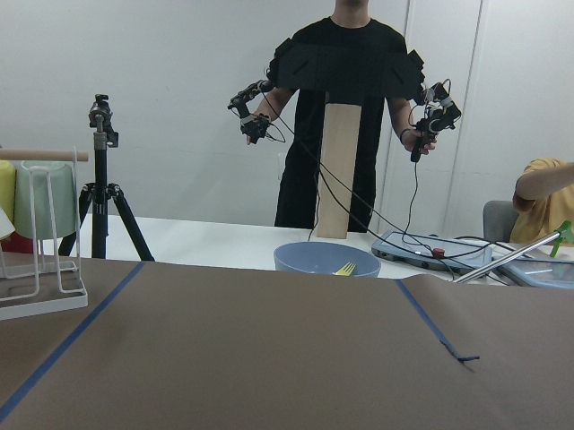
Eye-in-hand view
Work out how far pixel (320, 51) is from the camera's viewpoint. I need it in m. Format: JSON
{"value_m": 1.14}
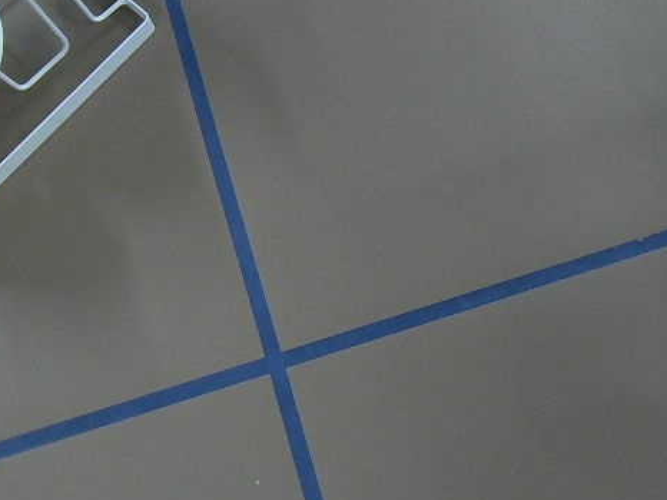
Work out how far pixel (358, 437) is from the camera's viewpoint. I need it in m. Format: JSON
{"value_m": 0.39}
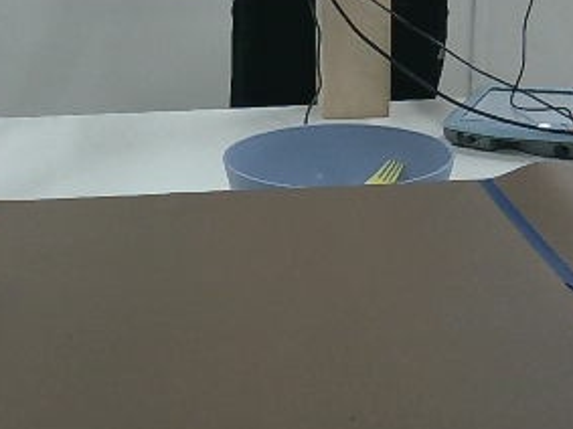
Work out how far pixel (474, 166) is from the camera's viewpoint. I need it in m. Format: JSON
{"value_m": 1.07}
